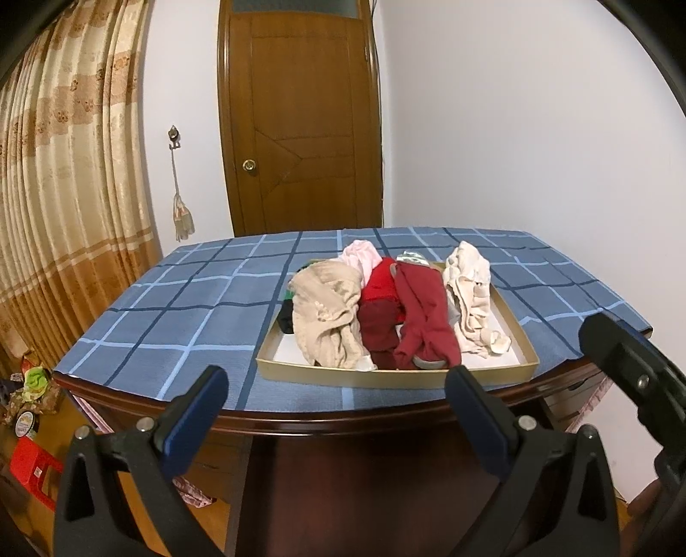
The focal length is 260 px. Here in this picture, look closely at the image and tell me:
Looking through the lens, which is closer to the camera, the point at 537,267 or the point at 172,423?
the point at 172,423

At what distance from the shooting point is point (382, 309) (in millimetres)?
276

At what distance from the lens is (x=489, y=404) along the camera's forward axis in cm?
7.3

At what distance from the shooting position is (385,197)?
1552 millimetres

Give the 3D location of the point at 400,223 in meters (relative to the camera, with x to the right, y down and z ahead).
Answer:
(0.394, -0.434, 1.558)

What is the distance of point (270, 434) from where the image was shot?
0.24 metres

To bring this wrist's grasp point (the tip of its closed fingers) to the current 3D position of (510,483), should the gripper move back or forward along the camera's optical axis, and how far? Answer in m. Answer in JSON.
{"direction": "back", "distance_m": 0.090}

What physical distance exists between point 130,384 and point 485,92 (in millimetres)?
1290

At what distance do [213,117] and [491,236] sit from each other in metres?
1.30

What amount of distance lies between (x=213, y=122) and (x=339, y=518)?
147.6 cm

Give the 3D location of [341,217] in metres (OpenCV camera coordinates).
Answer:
(0.028, -0.442, 1.496)

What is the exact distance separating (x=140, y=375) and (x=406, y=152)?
1.51m

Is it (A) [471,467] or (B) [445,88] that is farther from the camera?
(B) [445,88]

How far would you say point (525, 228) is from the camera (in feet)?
2.38

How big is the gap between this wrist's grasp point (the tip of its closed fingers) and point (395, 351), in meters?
0.13

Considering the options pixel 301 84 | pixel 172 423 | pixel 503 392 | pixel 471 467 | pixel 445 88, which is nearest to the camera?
pixel 172 423

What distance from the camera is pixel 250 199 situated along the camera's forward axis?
1.26 metres

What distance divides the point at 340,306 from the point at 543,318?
1.036ft

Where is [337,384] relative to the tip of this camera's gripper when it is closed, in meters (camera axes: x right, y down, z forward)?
(0.001, 0.054, 0.116)

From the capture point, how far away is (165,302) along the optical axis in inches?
15.98

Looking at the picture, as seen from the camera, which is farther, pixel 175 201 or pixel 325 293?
pixel 175 201

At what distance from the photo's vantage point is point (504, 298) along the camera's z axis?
36.6 centimetres

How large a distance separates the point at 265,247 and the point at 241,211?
0.80m

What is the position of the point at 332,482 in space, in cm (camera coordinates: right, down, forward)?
(-0.5, 24.9, 28.0)

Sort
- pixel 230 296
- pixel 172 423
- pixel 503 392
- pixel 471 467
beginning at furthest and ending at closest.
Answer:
pixel 230 296 → pixel 471 467 → pixel 503 392 → pixel 172 423

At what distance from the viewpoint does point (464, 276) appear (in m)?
0.30

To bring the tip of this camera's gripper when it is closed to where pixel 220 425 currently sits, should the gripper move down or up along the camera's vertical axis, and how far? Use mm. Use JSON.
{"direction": "down", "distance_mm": 103}
